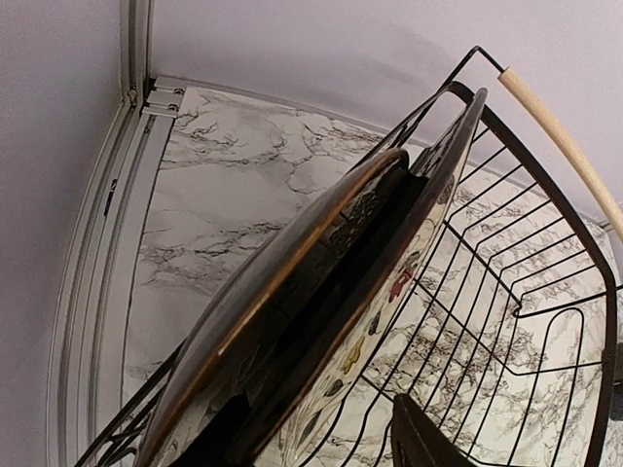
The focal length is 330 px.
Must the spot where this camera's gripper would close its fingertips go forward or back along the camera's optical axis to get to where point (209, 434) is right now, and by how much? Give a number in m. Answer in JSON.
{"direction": "back", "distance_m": 0.027}

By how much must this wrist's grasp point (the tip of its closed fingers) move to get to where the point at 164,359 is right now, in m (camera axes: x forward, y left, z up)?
(0.136, 0.122, -0.041)

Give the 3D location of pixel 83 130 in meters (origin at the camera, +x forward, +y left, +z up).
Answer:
(0.252, 0.228, 0.106)

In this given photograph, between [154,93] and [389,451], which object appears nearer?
[389,451]

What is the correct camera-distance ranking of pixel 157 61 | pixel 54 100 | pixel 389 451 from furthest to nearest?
pixel 157 61
pixel 389 451
pixel 54 100

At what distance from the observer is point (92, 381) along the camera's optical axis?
0.687 feet

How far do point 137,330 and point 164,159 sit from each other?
6.55 inches

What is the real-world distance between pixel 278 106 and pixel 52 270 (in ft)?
1.017

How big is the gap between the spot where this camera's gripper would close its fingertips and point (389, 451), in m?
0.235

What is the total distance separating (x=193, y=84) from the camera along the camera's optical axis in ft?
1.186

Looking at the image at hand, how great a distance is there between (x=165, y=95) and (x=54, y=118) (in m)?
0.171

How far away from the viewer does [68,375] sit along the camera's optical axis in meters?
0.215

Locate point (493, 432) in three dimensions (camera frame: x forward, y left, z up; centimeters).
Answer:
(31.2, -21.2, -23.3)

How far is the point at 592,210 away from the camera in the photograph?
672 mm

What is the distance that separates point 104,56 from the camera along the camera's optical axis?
9.77 inches

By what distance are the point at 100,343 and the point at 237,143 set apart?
0.239 meters

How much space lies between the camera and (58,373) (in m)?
0.217

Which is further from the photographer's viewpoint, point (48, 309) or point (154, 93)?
point (154, 93)

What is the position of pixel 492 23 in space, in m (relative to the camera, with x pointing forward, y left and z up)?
(0.283, -0.199, 0.247)

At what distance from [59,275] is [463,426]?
44.8cm

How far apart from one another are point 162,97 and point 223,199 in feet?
0.546

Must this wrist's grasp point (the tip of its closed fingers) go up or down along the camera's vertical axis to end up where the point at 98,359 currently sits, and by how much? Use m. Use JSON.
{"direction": "down", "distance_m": 0.045}

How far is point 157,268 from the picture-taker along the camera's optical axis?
25.5cm

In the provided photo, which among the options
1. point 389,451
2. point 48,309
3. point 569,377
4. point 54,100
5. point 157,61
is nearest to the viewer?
point 54,100

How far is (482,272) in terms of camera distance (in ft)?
1.325

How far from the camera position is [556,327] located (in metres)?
0.434

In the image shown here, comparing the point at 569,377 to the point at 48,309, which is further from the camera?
the point at 569,377
